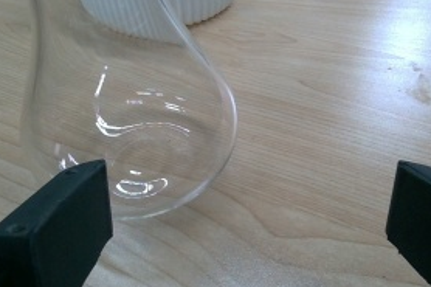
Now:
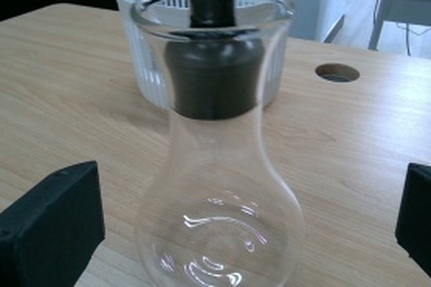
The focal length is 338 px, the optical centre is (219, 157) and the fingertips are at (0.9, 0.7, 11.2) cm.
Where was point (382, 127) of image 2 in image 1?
[354, 27]
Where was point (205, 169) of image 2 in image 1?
[122, 71]
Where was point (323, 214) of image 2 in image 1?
[275, 115]
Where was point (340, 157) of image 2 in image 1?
[301, 57]
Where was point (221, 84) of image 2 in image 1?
out of view
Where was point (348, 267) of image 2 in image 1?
[298, 166]
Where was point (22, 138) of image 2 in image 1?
out of view
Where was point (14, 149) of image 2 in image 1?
out of view
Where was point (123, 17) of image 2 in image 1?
out of view
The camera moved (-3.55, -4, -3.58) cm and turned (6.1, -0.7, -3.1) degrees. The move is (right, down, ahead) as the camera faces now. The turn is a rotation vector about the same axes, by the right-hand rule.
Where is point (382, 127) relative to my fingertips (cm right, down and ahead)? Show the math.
Same point in image 1: (354, 27)
Lens distortion: small
With the camera's turn undone = (354, 27) rotated by (-6.1, 0.7, 3.1) degrees = (360, 74)
Disparity in y = 74 - 127 = -53 px
Pixels from centre = 74 - 157 = -83 px
Depth = (focal length × move down - pixels from centre × move ahead) / disparity = (338 × (-4) - (-83) × (-3.58)) / (-53) = (-1352 - 297.14) / (-53) = -1649.14 / (-53) = 31.1 cm
Right of the camera = (x - centre x) × depth / focal length = (382 - 219) × 31.1 / 338 = 15.0 cm
Down from the camera = (y - centre y) × depth / focal length = (127 - 157) × 31.1 / 338 = -2.8 cm
From the fingertips = (right, down, depth) - fingertips = (15.0, -2.8, 31.1) - (0.9, 0.7, 11.2) = (14.1, -3.5, 19.9) cm
Between the fingers? no
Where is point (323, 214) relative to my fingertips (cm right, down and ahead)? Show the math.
Same point in image 1: (275, 115)
Lens distortion: small
With the camera's turn undone = (275, 115) rotated by (-6.1, 0.7, 3.1) degrees = (280, 154)
Disparity in y = 154 - 214 = -60 px
Pixels from centre = 154 - 157 = -3 px
Depth = (focal length × move down - pixels from centre × move ahead) / disparity = (338 × (-4) - (-3) × (-3.58)) / (-60) = (-1352 - 10.74) / (-60) = -1362.74 / (-60) = 22.7 cm
Right of the camera = (x - centre x) × depth / focal length = (323 - 219) × 22.7 / 338 = 7.0 cm
Down from the camera = (y - centre y) × depth / focal length = (214 - 157) × 22.7 / 338 = 3.8 cm
From the fingertips = (right, down, depth) - fingertips = (7.0, 3.8, 22.7) - (0.9, 0.7, 11.2) = (6.1, 3.1, 11.5) cm
Between the fingers? no
